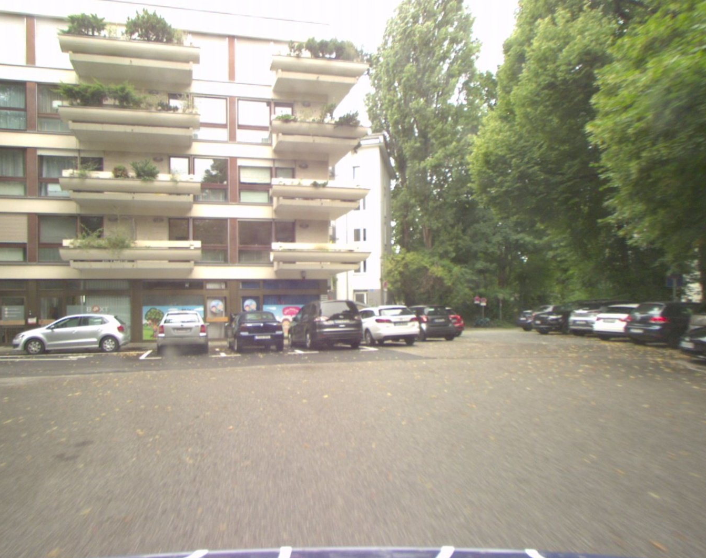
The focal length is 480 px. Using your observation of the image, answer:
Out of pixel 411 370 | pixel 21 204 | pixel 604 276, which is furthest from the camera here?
pixel 604 276

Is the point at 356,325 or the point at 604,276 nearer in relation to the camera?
the point at 356,325

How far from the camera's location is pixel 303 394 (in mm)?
8466

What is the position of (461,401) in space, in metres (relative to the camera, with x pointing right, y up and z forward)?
(1.67, -1.96, 7.85)

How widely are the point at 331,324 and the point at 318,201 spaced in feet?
27.0

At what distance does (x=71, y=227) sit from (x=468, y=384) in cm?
1775

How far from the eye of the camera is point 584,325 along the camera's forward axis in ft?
71.0

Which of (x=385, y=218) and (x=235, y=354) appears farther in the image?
(x=385, y=218)

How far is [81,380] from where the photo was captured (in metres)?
10.1

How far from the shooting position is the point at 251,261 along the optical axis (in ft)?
70.8

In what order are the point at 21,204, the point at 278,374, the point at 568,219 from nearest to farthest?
the point at 278,374 → the point at 21,204 → the point at 568,219

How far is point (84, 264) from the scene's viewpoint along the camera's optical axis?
58.2 ft

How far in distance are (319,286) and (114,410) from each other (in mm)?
16067

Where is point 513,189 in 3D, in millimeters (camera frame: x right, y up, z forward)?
(6655, 3765, 21975)

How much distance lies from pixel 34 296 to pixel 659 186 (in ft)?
68.4

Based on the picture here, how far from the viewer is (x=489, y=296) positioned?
44.4 m

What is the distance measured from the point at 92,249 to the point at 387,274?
27.0m

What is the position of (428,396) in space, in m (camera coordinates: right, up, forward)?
(1.21, -1.99, 8.22)

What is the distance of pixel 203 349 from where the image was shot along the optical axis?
1557cm

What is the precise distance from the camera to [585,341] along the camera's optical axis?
801 inches

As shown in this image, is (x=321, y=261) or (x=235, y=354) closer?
(x=235, y=354)

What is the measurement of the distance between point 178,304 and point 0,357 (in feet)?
23.3

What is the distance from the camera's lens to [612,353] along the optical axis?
15058 mm
